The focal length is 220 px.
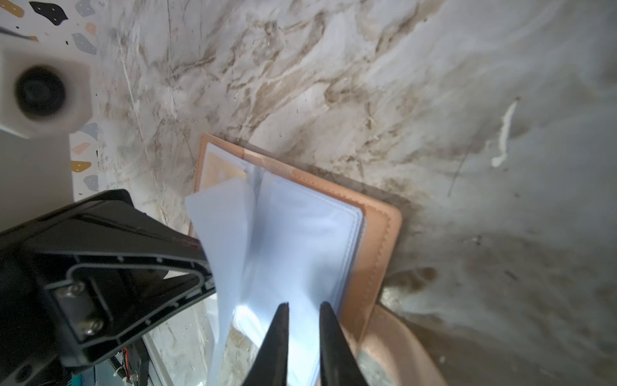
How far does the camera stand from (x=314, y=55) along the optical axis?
109 millimetres

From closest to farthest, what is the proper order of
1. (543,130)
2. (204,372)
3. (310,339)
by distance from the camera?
1. (543,130)
2. (310,339)
3. (204,372)

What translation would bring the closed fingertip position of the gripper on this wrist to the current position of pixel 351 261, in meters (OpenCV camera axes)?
(0.022, -0.022, 0.001)

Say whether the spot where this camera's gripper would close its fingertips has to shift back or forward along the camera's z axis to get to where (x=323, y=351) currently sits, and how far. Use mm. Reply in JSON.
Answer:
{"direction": "back", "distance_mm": 24}

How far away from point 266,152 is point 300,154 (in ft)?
0.088

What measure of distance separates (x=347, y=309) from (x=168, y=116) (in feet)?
0.771

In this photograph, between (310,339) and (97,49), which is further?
(97,49)

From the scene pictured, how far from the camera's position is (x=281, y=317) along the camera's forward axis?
8.3 centimetres

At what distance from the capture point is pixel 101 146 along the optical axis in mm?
431

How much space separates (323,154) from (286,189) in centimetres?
2.8

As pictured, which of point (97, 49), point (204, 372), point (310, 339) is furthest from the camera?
point (97, 49)

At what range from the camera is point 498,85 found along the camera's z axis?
6.7cm

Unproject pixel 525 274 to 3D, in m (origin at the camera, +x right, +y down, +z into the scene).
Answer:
(0.068, 0.024, 0.066)

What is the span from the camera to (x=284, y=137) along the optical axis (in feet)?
0.407

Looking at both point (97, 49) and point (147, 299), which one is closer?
point (147, 299)

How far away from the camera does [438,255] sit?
0.262 ft

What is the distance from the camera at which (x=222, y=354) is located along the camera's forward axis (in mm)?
173

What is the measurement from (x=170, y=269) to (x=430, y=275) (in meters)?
0.116

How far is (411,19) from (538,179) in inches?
2.62

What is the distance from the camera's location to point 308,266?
4.30 inches

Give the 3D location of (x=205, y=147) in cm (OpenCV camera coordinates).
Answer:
(-8.1, -3.4, 17.5)

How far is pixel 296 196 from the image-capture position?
115 millimetres

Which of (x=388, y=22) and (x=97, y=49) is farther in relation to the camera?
(x=97, y=49)

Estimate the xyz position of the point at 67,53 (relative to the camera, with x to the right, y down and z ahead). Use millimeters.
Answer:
(-471, -256, 426)

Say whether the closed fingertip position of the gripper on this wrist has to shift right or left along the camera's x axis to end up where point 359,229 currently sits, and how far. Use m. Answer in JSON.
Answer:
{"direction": "right", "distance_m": 0.025}

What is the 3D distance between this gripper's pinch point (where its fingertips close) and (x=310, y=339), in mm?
24

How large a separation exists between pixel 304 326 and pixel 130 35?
38.2 cm
